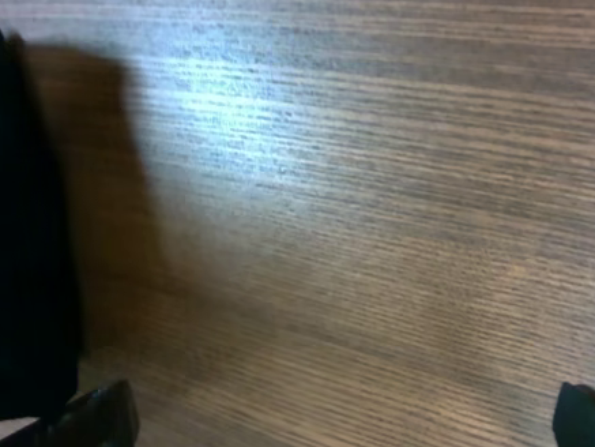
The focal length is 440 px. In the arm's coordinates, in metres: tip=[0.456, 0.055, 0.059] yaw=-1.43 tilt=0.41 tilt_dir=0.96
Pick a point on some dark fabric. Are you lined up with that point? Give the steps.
Dark fabric: pixel (0, 290)
Spot straight below the gripper: (414, 311)
Offset right in the image ≈ -0.168 m
Offset up in the image ≈ 0.000 m
Image right, in the arm's axes = (cos(yaw), sin(yaw)) = (cos(-1.43), sin(-1.43)) = (0.140, -0.990)
Image up, in the arm's axes = (-sin(yaw), cos(yaw)) = (0.990, 0.140)
Move = offset right * image right + offset up * image up = -0.168 * (0.140, -0.990) + 0.000 * (0.990, 0.140) = (-0.024, 0.166) m
Goal = tip + move = (0.456, 0.055) + (-0.024, 0.166) = (0.432, 0.221) m
Length of the move = sqrt((-0.024)^2 + 0.166^2) = 0.168 m
Lined up (within 0.02 m)? 0.168 >= 0.02, so no
